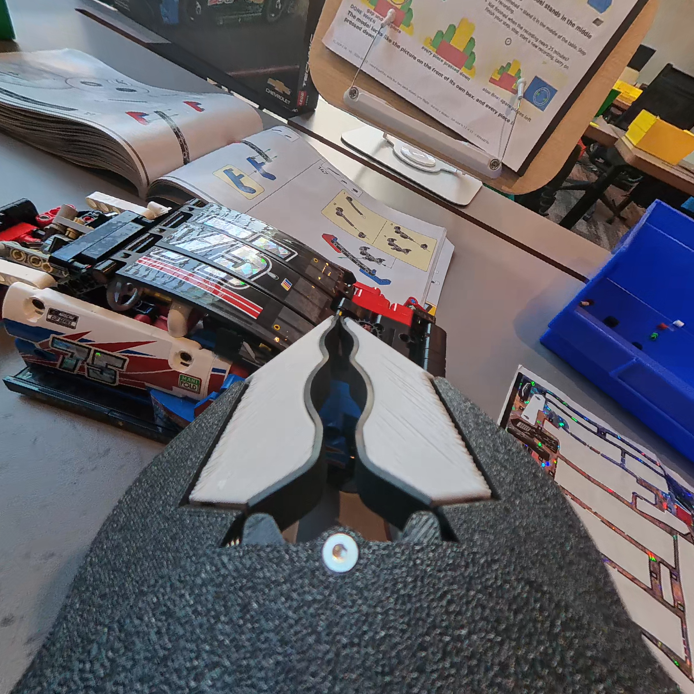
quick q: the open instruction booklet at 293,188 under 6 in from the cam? Nope
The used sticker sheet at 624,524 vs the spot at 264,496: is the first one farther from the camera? Yep
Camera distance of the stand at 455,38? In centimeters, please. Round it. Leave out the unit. 37
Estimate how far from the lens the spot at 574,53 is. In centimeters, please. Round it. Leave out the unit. 36
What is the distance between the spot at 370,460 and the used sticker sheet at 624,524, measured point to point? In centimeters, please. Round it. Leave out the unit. 24
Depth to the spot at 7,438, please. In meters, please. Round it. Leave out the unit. 0.14
